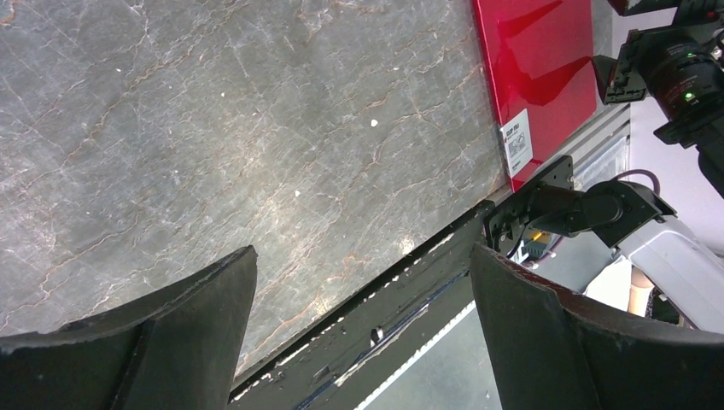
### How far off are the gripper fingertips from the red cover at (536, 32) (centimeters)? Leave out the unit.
42.6

